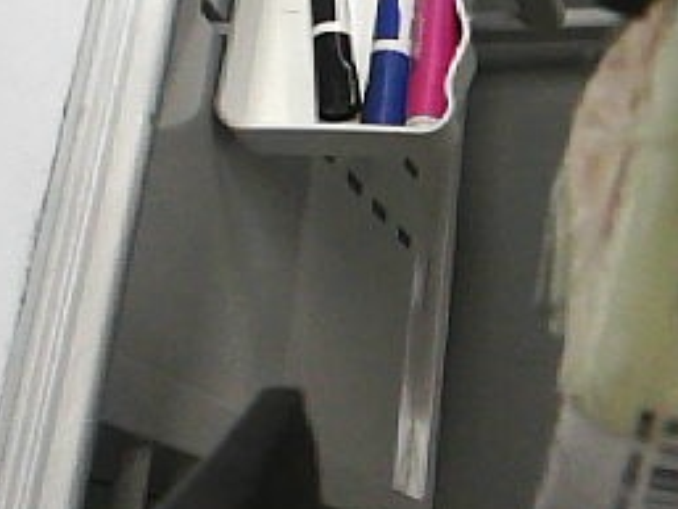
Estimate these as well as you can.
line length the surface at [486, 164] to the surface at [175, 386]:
790 millimeters.
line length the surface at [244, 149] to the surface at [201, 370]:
85 millimeters.
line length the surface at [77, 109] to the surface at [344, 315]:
300 millimeters.
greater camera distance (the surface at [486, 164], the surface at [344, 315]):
The surface at [486, 164].
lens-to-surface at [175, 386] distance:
427 millimeters.
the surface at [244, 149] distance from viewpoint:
483 millimeters.
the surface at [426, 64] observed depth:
456 millimeters.
